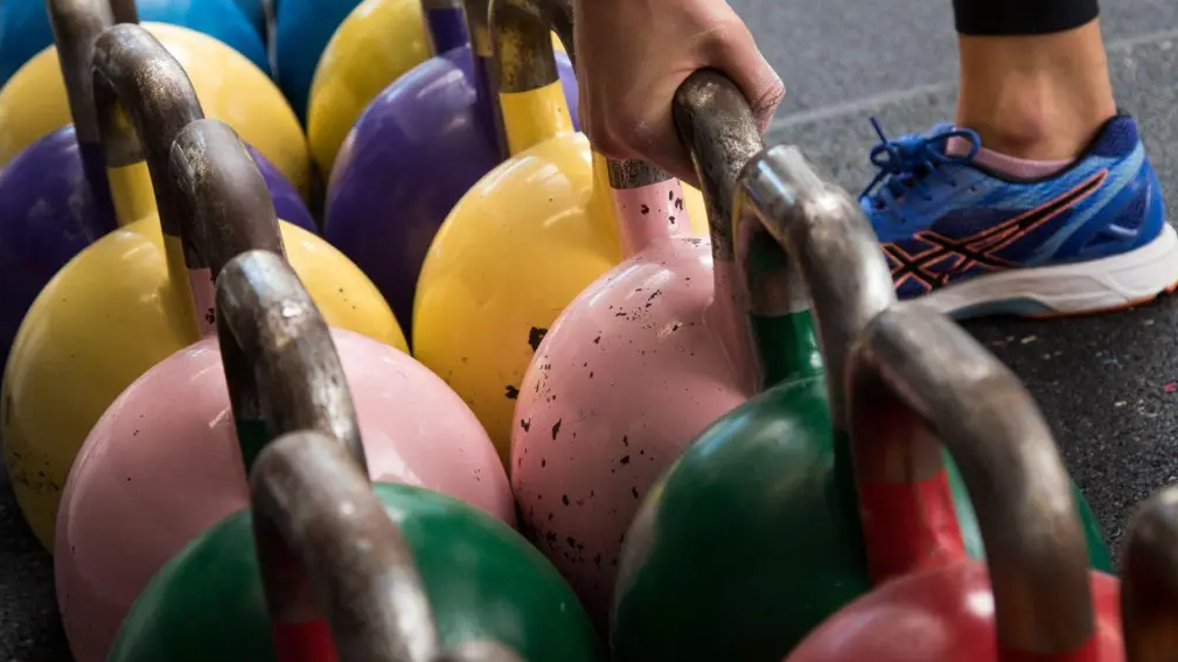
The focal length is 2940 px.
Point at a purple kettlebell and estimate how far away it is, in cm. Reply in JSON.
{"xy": [48, 187], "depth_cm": 167.7}
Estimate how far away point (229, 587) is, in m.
1.248
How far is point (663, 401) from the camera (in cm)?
139.2
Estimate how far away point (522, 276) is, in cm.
152.6
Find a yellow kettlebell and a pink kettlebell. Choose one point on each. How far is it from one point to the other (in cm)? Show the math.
Yellow kettlebell: at (136, 283), depth: about 152.3 cm
Pink kettlebell: at (195, 434), depth: about 138.0 cm
Difference across the image: about 8.9 cm
Depth difference = 152.3 - 138.0 = 14.3 cm
Total distance = sqrt(difference across the image^2 + depth difference^2) = sqrt(8.9^2 + 14.3^2) = 16.8 cm
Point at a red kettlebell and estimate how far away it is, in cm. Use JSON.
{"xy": [375, 628], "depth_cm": 105.8}
